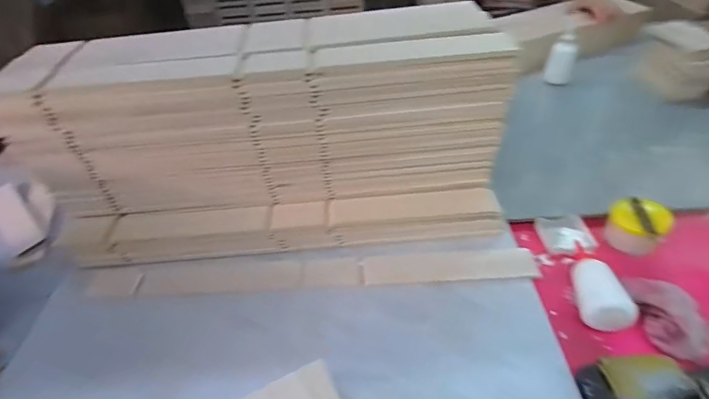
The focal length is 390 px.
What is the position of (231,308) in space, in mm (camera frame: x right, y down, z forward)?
(-210, 185, 664)

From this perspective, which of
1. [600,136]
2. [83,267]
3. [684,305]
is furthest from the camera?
[600,136]

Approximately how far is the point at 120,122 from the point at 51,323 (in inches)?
14.01

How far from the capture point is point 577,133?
2.698 feet

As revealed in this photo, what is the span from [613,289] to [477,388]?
0.774 feet

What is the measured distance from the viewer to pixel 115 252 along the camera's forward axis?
66.9cm

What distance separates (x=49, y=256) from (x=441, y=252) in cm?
70.6

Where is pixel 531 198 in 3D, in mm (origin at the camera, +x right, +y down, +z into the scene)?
(332, -2, 748)

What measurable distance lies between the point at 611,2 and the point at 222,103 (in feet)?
3.572

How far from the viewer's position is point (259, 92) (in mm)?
553

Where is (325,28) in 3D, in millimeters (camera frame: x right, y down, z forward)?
(-47, -265, 613)

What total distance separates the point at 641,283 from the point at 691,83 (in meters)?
0.568

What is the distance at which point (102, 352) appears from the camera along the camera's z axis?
619 mm

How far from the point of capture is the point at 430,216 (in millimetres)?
695

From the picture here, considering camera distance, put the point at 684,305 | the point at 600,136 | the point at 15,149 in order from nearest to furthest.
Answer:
the point at 684,305 < the point at 15,149 < the point at 600,136

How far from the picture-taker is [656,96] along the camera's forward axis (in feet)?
3.023

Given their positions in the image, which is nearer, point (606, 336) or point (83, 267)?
point (606, 336)

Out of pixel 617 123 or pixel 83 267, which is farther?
pixel 617 123

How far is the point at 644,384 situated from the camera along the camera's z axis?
1.490 ft

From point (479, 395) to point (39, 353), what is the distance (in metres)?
0.652

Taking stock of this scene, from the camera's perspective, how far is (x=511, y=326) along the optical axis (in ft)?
1.827

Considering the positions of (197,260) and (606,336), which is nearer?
(606,336)

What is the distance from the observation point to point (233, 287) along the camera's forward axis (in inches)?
26.96
